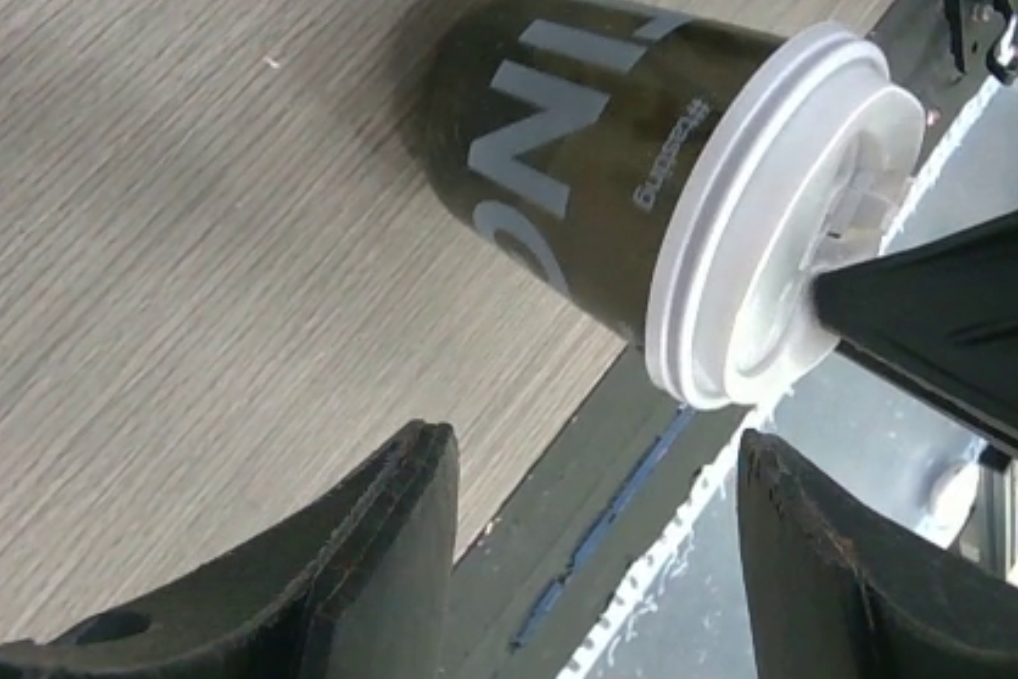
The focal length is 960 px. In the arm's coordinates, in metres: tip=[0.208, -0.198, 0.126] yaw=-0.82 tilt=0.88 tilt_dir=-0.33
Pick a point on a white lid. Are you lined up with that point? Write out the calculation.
White lid: at (812, 152)
Spot straight below the gripper: (225, 235)
Offset right in the image ≈ 0.070 m
Offset up in the image ≈ 0.029 m
Image right, in the arm's axes = (cos(yaw), sin(yaw)) = (cos(-0.82), sin(-0.82)) = (0.682, -0.731)
Image up, in the arm's axes = (-sin(yaw), cos(yaw)) = (0.731, 0.682)
Move = offset right × image right + offset up × image up = 0.070 × (0.682, -0.731) + 0.029 × (0.731, 0.682) = (0.069, -0.031) m
Goal = tip + move = (0.208, -0.198) + (0.069, -0.031) = (0.277, -0.229) m
Distance to move = √(0.069² + (-0.031)²) = 0.076 m
Lined up (within 0.02 m)? 0.076 ≥ 0.02, so no
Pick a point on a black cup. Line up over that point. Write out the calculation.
Black cup: at (578, 103)
Spot straight below the gripper: (225, 235)
Offset right in the image ≈ 0.056 m
Offset up in the image ≈ 0.031 m
Image right, in the arm's axes = (cos(yaw), sin(yaw)) = (cos(-0.82), sin(-0.82)) = (0.682, -0.731)
Image up, in the arm's axes = (-sin(yaw), cos(yaw)) = (0.731, 0.682)
Move = offset right × image right + offset up × image up = 0.056 × (0.682, -0.731) + 0.031 × (0.731, 0.682) = (0.061, -0.020) m
Goal = tip + move = (0.208, -0.198) + (0.061, -0.020) = (0.269, -0.218) m
Distance to move = √(0.061² + (-0.020)²) = 0.064 m
Already lined up (within 0.02 m)? 0.064 ≥ 0.02, so no
